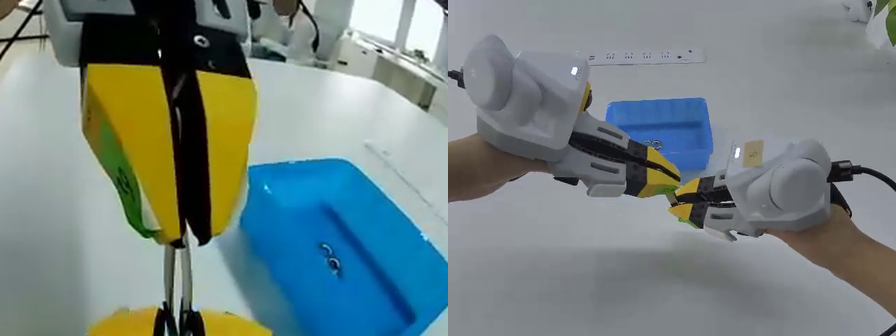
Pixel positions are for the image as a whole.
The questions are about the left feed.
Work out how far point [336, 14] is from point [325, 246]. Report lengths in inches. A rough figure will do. Estimated: 176 inches.
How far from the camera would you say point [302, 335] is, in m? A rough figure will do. Approximately 0.18 meters.
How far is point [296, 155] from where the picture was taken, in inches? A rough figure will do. Approximately 15 inches.
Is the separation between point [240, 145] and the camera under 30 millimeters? no
